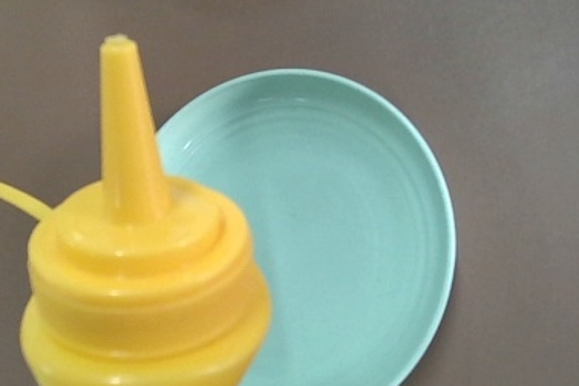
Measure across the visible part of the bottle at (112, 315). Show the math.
Real span ≈ 3.9 cm
Opposite edges: (27, 361), (251, 242)
Apparent span = √((251 - 27)² + (361 - 242)²) = 254 px
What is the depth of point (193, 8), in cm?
40.8
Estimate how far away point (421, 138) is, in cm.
29.1
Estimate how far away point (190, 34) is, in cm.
40.4
